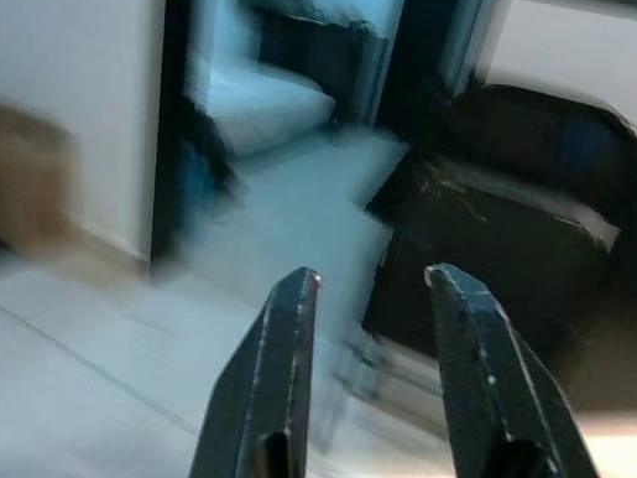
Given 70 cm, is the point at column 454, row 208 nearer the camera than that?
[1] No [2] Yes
1
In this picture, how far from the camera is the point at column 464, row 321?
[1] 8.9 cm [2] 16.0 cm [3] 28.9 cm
1
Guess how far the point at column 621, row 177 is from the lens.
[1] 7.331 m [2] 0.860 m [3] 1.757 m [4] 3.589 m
2
